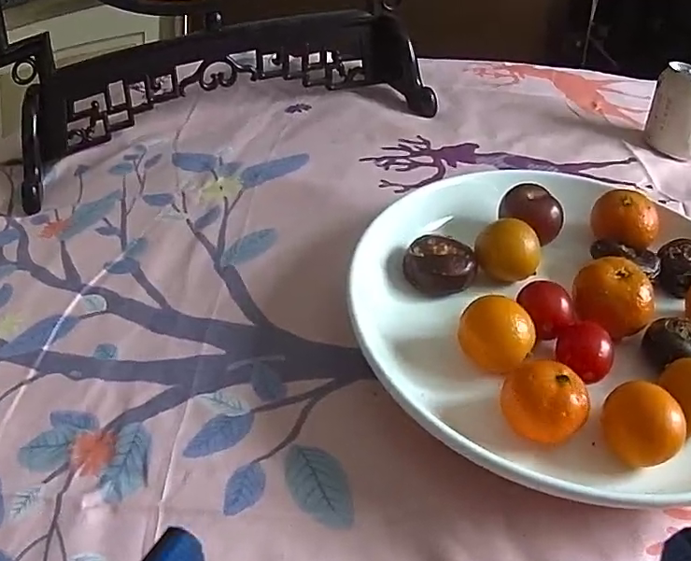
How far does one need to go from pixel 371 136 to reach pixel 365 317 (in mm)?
267

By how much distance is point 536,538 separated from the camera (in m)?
0.21

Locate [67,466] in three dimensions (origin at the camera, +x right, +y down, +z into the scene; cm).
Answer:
(-13.5, 8.2, 24.1)

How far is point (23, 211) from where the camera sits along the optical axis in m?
0.45

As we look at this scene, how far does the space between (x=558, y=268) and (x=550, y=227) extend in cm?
2.6

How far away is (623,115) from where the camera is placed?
1.879ft

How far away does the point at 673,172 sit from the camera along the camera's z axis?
18.10 inches

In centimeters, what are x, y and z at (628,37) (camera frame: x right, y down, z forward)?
(57.7, -54.7, 105.0)

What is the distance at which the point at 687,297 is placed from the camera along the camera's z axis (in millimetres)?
286

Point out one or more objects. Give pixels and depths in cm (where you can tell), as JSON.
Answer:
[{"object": "drink can", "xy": [684, 110], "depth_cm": 46.0}, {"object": "white plate", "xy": [393, 346]}, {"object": "dark red plum", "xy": [530, 213], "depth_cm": 32.9}]

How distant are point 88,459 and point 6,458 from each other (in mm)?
51

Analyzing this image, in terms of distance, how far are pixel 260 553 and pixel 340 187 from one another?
0.891 ft

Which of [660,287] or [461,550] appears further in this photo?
[660,287]

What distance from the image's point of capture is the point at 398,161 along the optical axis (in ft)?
1.48

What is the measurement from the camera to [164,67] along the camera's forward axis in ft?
1.61

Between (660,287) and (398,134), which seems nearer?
(660,287)

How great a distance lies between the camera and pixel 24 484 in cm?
23.2

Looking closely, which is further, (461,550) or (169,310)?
(169,310)
